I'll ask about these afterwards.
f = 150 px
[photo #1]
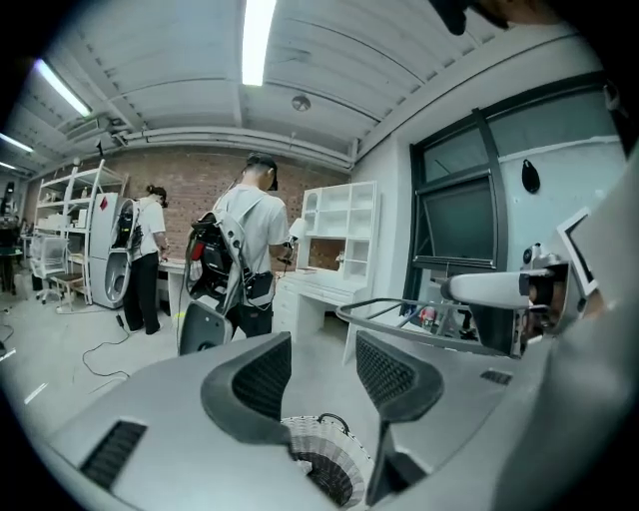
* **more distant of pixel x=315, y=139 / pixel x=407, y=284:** Pixel x=315, y=139
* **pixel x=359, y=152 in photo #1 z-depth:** 2.1 m
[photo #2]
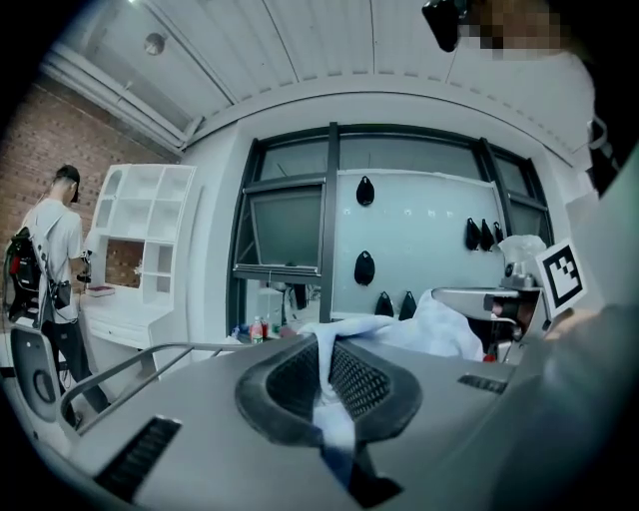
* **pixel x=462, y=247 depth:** 1.0 m
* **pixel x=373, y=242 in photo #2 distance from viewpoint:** 1.1 m
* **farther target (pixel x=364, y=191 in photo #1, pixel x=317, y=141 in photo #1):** Pixel x=317, y=141 in photo #1
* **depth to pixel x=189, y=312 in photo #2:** 1.0 m
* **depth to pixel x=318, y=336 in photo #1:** 1.7 m
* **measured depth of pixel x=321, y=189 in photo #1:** 1.9 m
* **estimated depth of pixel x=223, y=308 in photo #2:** 1.2 m
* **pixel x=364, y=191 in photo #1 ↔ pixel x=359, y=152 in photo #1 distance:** 1.0 m
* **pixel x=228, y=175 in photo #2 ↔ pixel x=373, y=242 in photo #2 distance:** 1.4 m
